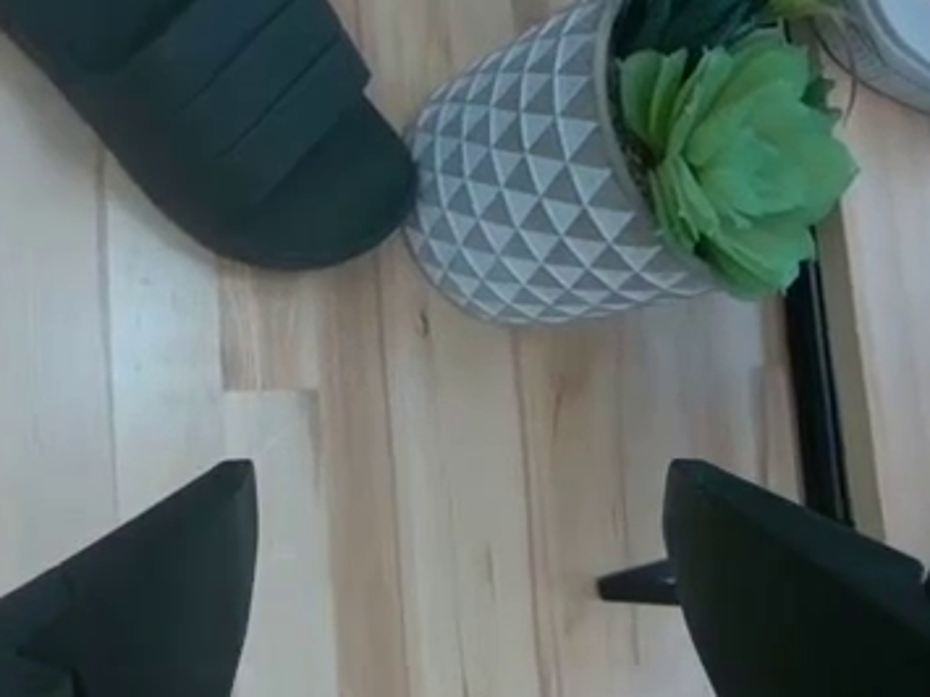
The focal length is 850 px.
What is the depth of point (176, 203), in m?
0.318
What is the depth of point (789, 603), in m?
0.079
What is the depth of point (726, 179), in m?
0.293
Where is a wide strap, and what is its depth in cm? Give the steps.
Location: (231, 93)
Edges: (133, 172), (329, 3)
Span in the image = √((329 − 133)² + (172 − 3)²) = 259 px
Actual span ≈ 9.6 cm
Distance from the camera = focal length × actual span ÷ span in the image = 850 × 9.6 ÷ 259 = 31.5 cm
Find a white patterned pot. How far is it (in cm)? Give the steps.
Location: (540, 250)
Edges: (501, 48), (577, 318)
Span in the image = √((577 − 501)² + (318 − 48)²) = 280 px
Actual span ≈ 11.8 cm
Distance from the camera = focal length × actual span ÷ span in the image = 850 × 11.8 ÷ 280 = 35.8 cm
